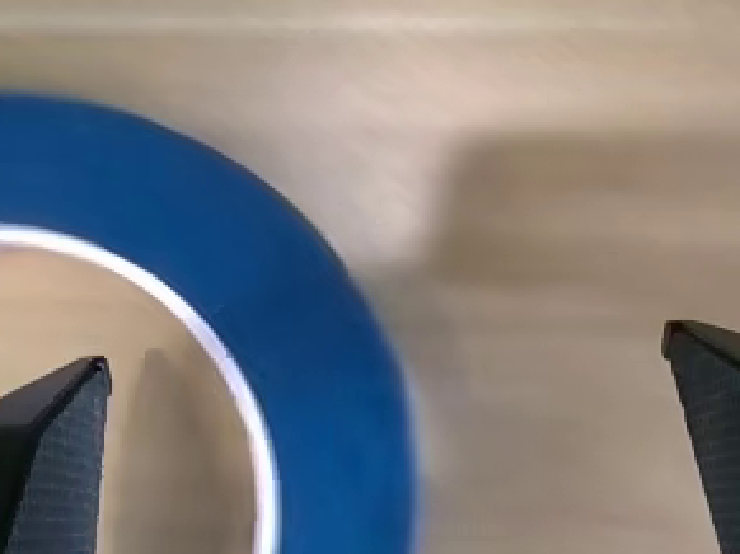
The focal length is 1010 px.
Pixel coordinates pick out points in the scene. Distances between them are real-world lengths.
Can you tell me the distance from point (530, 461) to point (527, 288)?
1.15 inches

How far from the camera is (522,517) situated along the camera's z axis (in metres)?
0.169

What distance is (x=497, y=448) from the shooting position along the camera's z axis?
0.556ft

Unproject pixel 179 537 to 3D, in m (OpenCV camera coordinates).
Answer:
(-0.034, 0.047, 0.176)

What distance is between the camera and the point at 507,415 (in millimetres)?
169

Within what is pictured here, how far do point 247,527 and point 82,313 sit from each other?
1.90 inches

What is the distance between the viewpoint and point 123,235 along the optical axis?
0.174 metres

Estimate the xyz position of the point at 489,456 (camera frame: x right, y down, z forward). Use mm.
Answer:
(20, 31, 170)

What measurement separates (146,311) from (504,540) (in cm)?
7.4

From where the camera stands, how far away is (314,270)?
17.2 cm

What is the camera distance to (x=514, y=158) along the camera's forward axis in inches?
6.62

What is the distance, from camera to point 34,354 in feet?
0.586

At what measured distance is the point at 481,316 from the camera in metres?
0.169

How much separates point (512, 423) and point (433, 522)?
22 millimetres

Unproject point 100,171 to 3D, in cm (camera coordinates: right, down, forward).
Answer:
(-4.7, -1.8, 17.4)

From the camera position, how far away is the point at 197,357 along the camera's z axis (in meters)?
0.176
